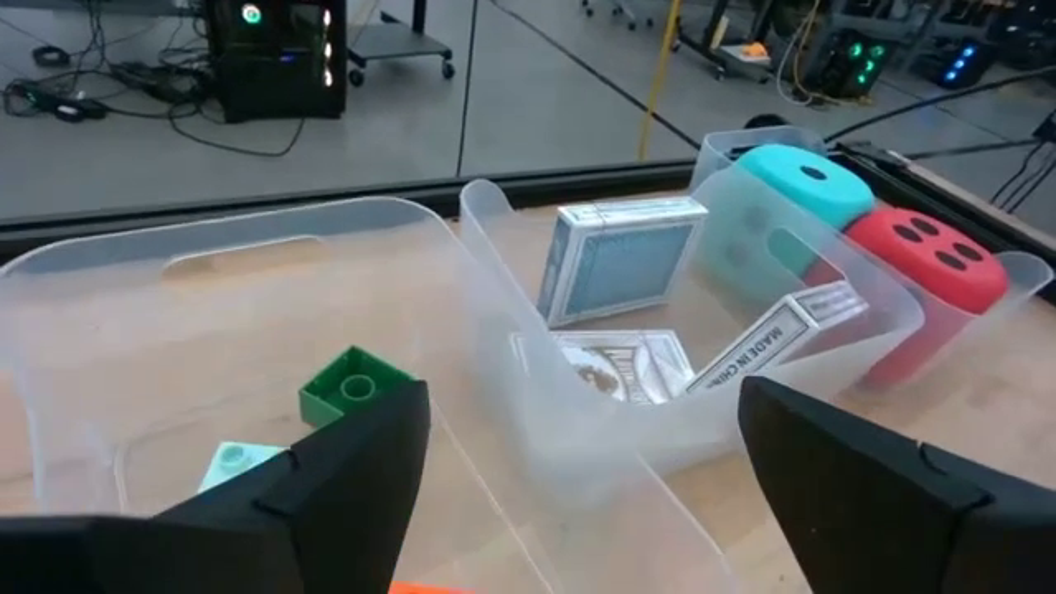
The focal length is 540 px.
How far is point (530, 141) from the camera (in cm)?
253.6
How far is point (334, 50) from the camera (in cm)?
217.6
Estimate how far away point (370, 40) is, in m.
2.752
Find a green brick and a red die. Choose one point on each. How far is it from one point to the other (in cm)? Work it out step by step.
Green brick: pixel (357, 378), depth ≈ 21.9 cm
Red die: pixel (951, 266), depth ≈ 28.1 cm
Difference across the image ≈ 29.8 cm
Depth difference = 28.1 − 21.9 = 6.2 cm
Distance = √(difference across the image² + depth difference²) = √(29.8² + 6.2²) = 30.4 cm
